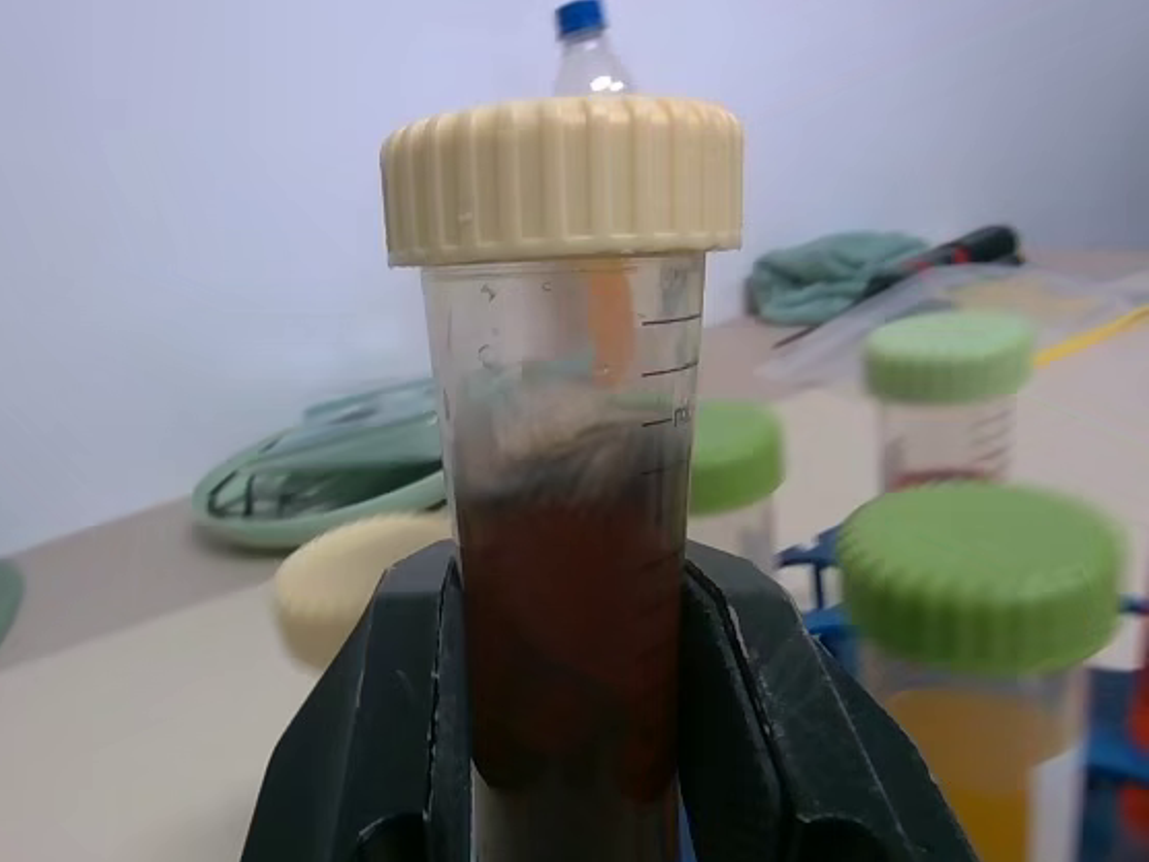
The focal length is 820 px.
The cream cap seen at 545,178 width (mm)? 12 millimetres
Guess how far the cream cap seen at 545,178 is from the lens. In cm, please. 6.3 centimetres
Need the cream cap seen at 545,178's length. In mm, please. 31 millimetres
